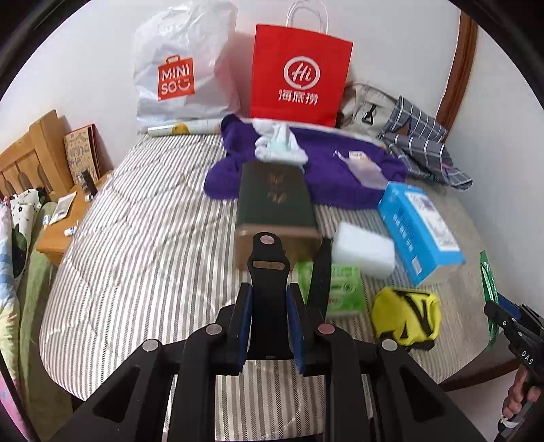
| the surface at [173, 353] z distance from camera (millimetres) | 67 |
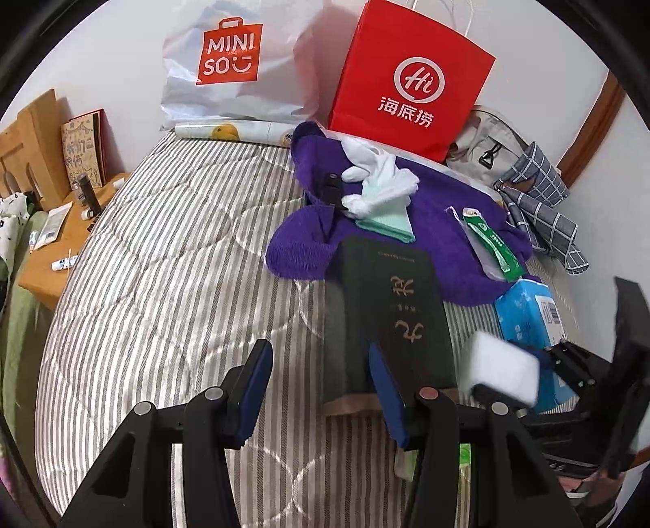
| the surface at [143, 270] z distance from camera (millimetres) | 189 |
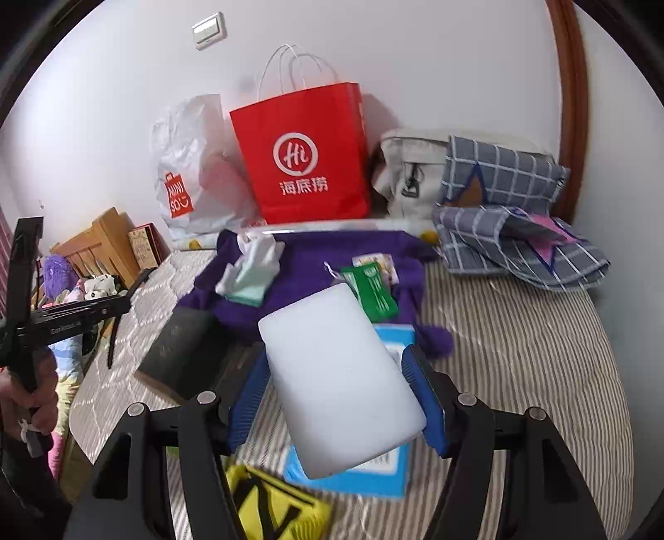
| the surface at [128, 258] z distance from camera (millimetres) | 780 |
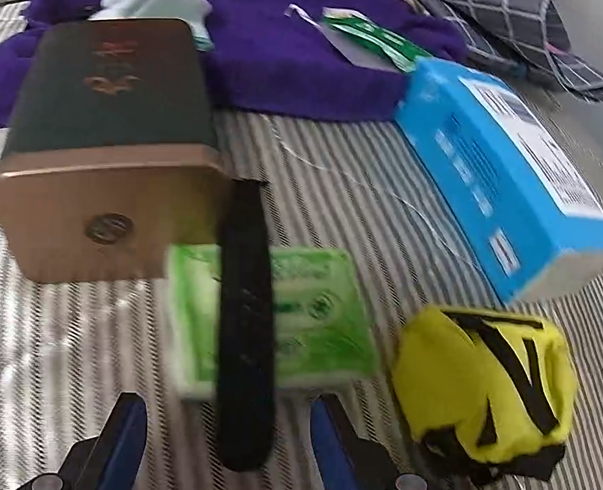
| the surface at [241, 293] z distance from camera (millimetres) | 147 |
